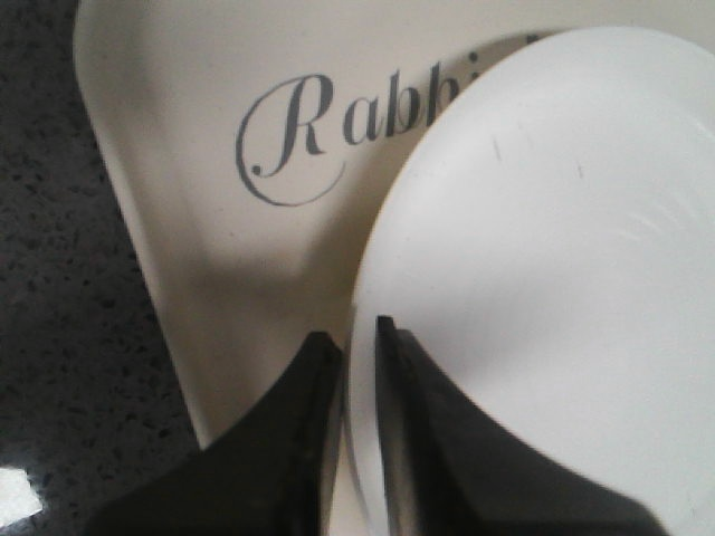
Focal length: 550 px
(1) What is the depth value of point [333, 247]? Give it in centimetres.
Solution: It's 14.8 centimetres away.
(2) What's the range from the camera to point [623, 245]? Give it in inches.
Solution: Close to 7.1 inches.
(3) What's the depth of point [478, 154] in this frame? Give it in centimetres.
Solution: Around 16.0 centimetres.
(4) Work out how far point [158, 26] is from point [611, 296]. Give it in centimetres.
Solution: Roughly 15.5 centimetres in a straight line.
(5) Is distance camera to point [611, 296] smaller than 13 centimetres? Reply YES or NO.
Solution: NO
